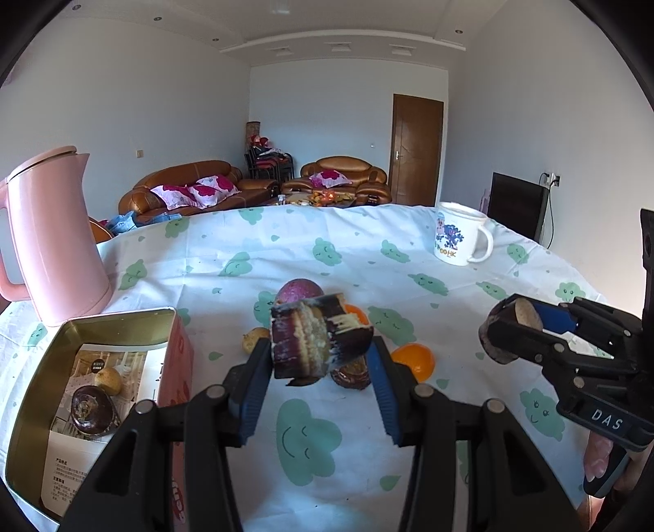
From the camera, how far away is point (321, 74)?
323.7 cm

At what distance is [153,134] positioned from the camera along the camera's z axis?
2.041 m

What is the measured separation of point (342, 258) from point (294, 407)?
0.882 feet

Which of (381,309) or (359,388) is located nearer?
(359,388)

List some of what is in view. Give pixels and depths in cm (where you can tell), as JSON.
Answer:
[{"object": "tabletop", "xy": [429, 262], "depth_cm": 40.1}, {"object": "open tin", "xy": [49, 409]}]

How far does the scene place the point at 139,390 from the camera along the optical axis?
15.7 cm

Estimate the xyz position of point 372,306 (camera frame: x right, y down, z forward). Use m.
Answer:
(0.060, 0.030, 0.284)

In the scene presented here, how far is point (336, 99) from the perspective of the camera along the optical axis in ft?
11.246

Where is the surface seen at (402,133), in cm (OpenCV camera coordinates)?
(138.2, -245.8, 351.8)

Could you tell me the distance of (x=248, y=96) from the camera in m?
3.598

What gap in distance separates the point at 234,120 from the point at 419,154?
3.194 meters

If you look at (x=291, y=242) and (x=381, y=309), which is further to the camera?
(x=291, y=242)

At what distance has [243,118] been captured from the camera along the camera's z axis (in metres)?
3.662

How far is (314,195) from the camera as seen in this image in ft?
7.061

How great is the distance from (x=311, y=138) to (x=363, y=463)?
14.772 ft

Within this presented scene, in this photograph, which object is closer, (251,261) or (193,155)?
(251,261)

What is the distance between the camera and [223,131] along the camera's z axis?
3259 mm

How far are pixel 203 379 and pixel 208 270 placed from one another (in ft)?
0.664
